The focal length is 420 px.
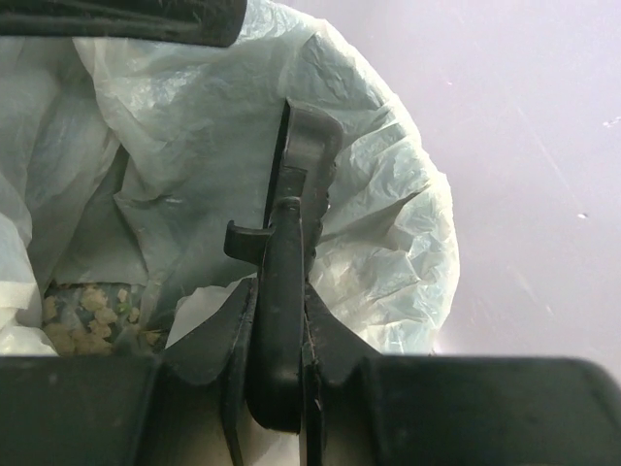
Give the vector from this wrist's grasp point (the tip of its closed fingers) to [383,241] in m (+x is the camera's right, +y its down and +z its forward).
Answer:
(0.052, -0.015, 0.081)

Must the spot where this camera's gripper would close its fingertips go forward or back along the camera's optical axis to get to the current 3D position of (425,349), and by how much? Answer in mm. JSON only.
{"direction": "forward", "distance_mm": 36}

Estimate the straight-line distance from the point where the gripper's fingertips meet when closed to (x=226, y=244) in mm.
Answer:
30

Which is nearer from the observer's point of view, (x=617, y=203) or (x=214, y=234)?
(x=214, y=234)

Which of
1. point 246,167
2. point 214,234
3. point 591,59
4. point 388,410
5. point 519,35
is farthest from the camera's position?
point 519,35

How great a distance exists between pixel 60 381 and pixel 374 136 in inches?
8.90

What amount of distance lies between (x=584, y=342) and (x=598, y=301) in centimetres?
4.9

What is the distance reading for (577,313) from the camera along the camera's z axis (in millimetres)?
451

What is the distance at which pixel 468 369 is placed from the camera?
0.035m

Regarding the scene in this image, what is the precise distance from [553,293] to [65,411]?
517 mm

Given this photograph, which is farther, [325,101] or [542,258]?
[542,258]

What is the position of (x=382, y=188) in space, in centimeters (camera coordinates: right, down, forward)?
(4.0, -2.4, 23.6)

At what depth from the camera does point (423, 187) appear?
23.1 cm

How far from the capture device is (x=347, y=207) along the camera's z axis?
0.809 ft

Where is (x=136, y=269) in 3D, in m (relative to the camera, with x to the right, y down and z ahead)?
(-0.147, 0.031, 0.345)

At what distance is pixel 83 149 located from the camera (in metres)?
0.212

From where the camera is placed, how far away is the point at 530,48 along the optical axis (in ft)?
1.377

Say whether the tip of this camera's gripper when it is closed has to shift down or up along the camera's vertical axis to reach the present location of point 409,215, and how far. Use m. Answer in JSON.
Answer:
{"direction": "up", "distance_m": 0.029}

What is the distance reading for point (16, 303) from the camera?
105 millimetres

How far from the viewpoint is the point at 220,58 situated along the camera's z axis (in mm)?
223

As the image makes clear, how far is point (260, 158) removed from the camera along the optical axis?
0.283 m

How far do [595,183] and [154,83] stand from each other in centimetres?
40.3

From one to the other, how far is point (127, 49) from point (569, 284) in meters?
0.460

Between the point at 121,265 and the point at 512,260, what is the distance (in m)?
0.410

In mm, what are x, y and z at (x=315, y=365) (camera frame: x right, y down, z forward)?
(1, 24, 76)

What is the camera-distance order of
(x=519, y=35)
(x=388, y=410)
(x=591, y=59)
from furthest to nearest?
(x=519, y=35)
(x=591, y=59)
(x=388, y=410)

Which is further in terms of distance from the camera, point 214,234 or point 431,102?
point 431,102
